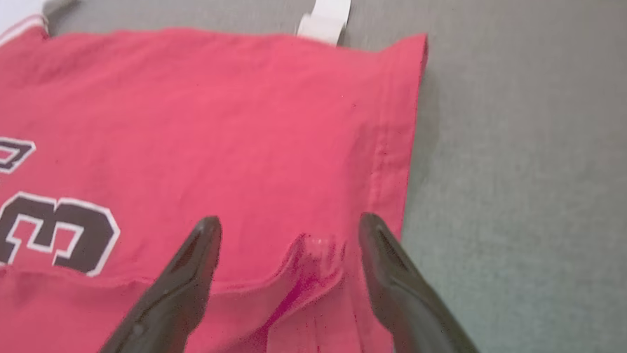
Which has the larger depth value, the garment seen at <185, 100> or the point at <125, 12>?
point at <125, 12>
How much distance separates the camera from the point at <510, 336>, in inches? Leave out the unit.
5.7
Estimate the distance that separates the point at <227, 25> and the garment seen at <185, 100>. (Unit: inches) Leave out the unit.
2.9
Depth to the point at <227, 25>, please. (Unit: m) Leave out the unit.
0.241
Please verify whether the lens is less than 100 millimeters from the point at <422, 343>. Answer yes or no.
yes
